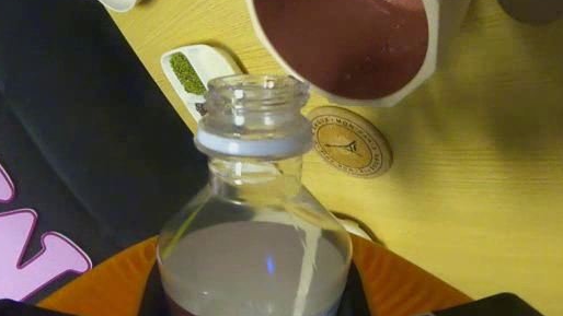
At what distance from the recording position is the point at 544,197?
23.2 centimetres

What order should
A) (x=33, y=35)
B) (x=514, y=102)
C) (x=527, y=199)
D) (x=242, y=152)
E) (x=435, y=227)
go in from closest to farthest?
1. (x=242, y=152)
2. (x=514, y=102)
3. (x=527, y=199)
4. (x=435, y=227)
5. (x=33, y=35)

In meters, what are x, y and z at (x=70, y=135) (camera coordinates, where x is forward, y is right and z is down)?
(0.550, -0.366, -0.032)

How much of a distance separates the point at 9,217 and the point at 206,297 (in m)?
0.60

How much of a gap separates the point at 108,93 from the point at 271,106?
58.9cm

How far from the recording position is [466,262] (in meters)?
0.40

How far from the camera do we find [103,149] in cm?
58.4

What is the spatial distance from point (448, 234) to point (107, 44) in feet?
2.13

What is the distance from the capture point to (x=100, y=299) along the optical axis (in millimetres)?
92

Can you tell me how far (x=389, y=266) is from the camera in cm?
11.8

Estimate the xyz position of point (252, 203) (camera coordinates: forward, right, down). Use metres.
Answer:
(0.103, -0.008, 0.015)

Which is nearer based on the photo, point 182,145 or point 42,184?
point 42,184

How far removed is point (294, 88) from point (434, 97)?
173 mm

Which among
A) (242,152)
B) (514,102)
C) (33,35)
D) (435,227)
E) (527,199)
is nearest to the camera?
(242,152)

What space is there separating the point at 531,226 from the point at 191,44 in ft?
1.43

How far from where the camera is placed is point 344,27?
163 millimetres

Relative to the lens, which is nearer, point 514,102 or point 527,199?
point 514,102

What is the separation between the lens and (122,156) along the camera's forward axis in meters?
0.60

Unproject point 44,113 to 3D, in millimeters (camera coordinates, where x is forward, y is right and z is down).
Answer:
(522, -410, -71)

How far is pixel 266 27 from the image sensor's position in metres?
0.14

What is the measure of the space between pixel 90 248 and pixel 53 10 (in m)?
0.51

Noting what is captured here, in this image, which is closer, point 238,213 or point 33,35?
point 238,213

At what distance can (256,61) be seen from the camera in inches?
13.39
